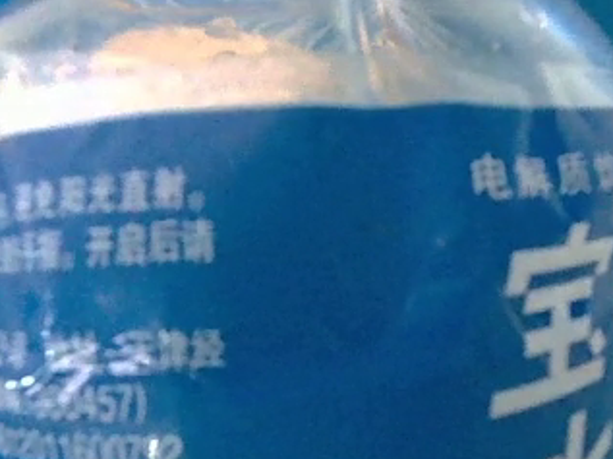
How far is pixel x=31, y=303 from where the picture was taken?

0.053 metres

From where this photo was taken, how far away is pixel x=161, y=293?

0.050 metres

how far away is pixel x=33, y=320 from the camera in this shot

0.053 metres

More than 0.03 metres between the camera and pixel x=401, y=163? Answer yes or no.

yes

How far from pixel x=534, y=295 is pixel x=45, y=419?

0.036 metres

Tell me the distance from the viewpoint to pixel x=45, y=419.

0.052 metres

